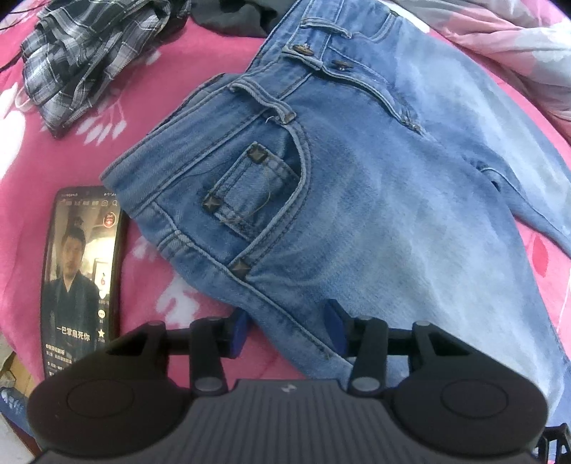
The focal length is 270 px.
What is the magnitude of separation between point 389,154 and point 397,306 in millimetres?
107

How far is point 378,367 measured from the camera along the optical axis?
0.066 metres

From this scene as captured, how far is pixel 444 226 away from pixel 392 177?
52 millimetres

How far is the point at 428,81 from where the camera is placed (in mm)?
207

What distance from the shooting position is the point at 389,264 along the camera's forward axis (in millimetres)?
159

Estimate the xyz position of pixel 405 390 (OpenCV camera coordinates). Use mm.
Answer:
(30, 36, 54)

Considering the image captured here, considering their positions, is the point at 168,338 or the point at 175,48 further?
the point at 175,48

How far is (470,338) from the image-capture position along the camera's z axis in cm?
16.1

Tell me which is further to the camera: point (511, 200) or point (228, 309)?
point (511, 200)

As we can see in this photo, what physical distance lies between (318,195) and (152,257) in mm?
110

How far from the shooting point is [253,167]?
0.157m

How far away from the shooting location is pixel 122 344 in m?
0.074

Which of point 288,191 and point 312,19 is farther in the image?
point 312,19

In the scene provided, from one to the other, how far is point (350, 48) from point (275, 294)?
8.71 inches

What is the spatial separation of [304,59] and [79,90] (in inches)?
7.55

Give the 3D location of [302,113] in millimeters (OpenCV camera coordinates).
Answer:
(12, -85, 163)

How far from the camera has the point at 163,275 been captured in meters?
0.153

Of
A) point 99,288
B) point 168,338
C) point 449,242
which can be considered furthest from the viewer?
point 449,242

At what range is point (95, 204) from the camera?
0.150m

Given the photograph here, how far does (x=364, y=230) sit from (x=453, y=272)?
7.6 centimetres

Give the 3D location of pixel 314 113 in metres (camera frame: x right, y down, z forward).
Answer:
(0.021, -0.089, 0.169)

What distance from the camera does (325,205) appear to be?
158mm

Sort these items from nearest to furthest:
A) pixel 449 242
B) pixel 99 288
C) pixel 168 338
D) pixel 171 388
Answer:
pixel 171 388, pixel 168 338, pixel 99 288, pixel 449 242
